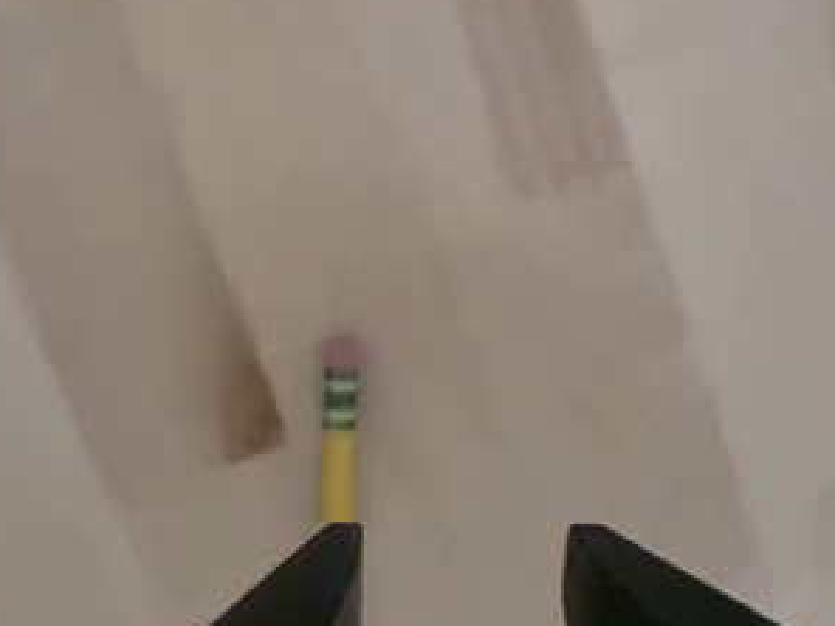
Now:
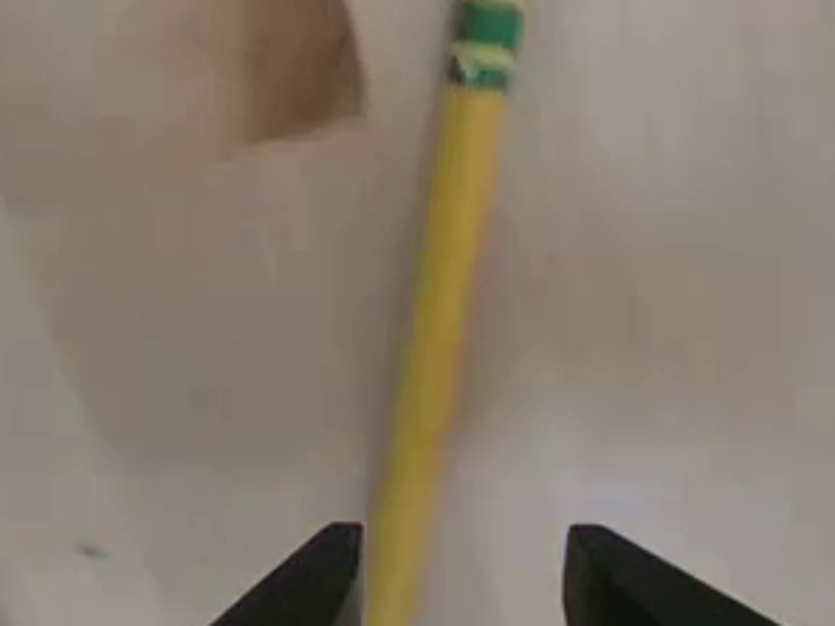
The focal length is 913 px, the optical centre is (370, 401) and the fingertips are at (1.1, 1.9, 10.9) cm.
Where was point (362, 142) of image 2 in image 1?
[285, 458]
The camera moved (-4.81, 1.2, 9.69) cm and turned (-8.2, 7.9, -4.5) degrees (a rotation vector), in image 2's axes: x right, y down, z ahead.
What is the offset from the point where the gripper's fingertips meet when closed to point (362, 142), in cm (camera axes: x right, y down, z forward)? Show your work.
In image 1: (285, 458)
Lens distortion: small
With the camera's turn undone = (285, 458) rotated by (8.2, -7.9, 4.5) degrees = (156, 315)
Disparity in x = 156 - 362 = -206 px
Pixels from centre = 156 - 370 = -214 px
Depth = (focal length · move right - pixels from centre · move ahead) / disparity = (913 · (-4.81) - (-214) · 9.69) / (-206) = (-4391.53 - (-2073.66)) / (-206) = -2317.87 / (-206) = 11.3 cm
Right of the camera = (x - centre x) · depth / focal length = (362 - 370) · 11.3 / 913 = -0.1 cm
Down from the camera = (y - centre y) · depth / focal length = (142 - 401) · 11.3 / 913 = -3.2 cm
From the fingertips = (right, down, depth) - fingertips = (-0.1, -3.2, 11.3) - (1.1, 1.9, 10.9) = (-1.2, -5.1, 0.4) cm
Would the fingertips close on that exact spot? no
